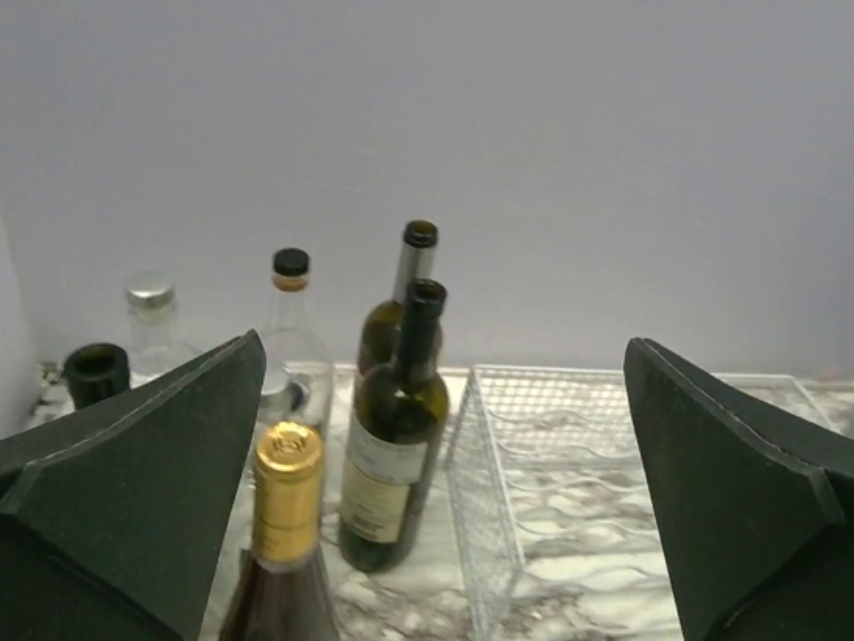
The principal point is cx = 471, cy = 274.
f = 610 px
<question>how far is the gold foil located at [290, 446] from the camera along each axis (x forward, y left, z up)? give three numbers in cm.</question>
<answer>[25.4, 7.5, -7.2]</answer>
<question>Using a camera-centered coordinate system with x forward, y left, z up, where is the wine bottle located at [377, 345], in cm?</question>
<answer>[52.9, 8.1, -6.1]</answer>
